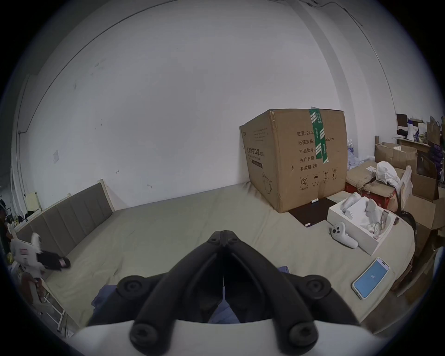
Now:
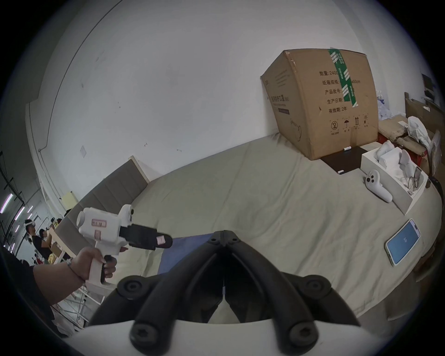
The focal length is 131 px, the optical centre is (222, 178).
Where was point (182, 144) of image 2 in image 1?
[153, 179]
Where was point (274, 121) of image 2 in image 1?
[246, 170]
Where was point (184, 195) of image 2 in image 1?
[151, 236]
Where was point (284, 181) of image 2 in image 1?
[253, 234]
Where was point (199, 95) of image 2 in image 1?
[179, 134]
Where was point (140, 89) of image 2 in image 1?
[125, 112]
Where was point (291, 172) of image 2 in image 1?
[260, 224]
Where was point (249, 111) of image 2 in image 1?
[223, 158]
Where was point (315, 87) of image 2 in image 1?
[291, 146]
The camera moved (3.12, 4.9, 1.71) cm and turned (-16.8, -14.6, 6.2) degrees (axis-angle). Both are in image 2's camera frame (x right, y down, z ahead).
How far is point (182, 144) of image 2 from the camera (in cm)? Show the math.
In image 1: (153, 179)
Lens distortion: too large to triangulate
Depth ≈ 119.2 cm
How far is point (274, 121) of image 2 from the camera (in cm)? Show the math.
In image 1: (246, 170)
Lens distortion: too large to triangulate
Depth ≈ 100.1 cm
